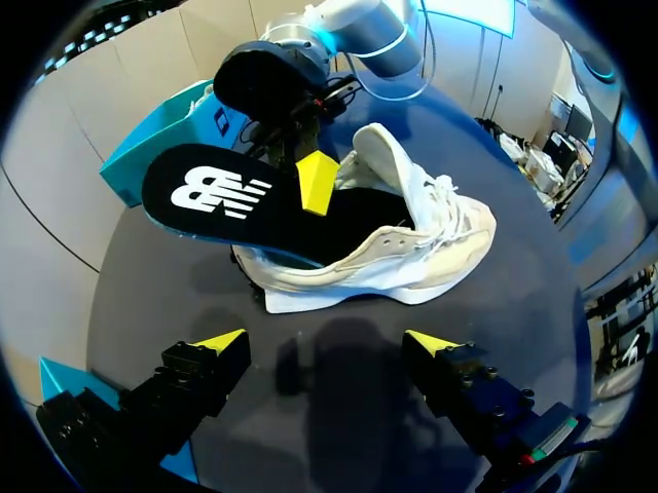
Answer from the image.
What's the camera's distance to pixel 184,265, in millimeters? approx. 270 millimeters
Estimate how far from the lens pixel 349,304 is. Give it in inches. approx. 8.9 inches
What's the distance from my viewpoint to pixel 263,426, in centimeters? approx. 16.5 centimeters
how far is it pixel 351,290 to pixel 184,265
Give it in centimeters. approx. 24.5 centimeters
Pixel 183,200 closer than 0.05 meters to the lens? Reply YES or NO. NO
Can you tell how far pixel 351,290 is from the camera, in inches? approx. 7.3 inches
